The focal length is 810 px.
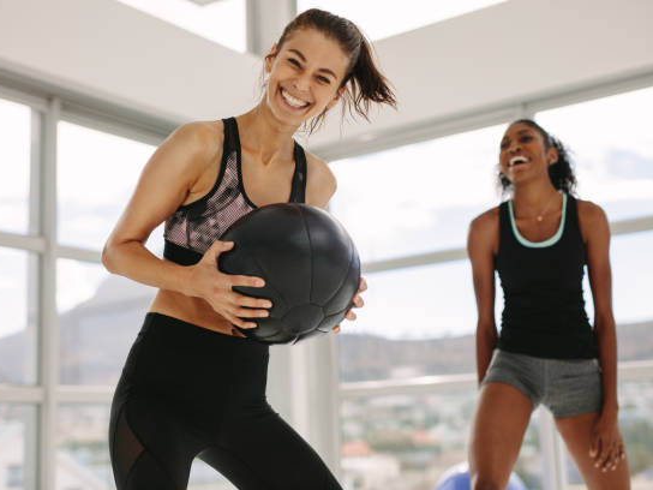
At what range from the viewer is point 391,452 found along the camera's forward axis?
18.0ft

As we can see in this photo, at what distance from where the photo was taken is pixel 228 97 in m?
5.05

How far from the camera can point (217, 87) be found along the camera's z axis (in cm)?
494

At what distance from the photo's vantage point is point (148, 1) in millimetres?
5042

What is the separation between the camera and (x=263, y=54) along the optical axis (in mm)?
5577

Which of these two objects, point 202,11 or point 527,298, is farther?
point 202,11

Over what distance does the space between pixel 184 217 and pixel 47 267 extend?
3.16m

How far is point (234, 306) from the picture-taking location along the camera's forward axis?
1.56 meters

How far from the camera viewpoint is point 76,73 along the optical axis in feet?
14.5

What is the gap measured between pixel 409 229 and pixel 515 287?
102 inches

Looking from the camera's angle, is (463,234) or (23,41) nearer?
(23,41)

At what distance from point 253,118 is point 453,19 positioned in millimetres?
2869

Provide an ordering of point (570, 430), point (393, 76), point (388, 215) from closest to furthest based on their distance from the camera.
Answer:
point (570, 430)
point (393, 76)
point (388, 215)

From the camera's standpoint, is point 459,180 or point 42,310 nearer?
point 42,310

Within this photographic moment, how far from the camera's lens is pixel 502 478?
2633 millimetres

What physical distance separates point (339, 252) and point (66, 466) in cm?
352

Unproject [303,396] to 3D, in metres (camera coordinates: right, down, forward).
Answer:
(-0.17, 1.09, 5.85)

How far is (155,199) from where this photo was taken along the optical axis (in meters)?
1.67

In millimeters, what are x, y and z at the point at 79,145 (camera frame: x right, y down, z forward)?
(-1522, -611, 5017)

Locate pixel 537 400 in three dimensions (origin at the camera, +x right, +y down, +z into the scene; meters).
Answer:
(0.76, 0.56, 2.91)

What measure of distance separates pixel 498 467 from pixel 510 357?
45cm

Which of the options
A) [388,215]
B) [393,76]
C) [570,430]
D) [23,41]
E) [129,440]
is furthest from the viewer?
[388,215]

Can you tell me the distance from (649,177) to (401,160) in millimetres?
1695
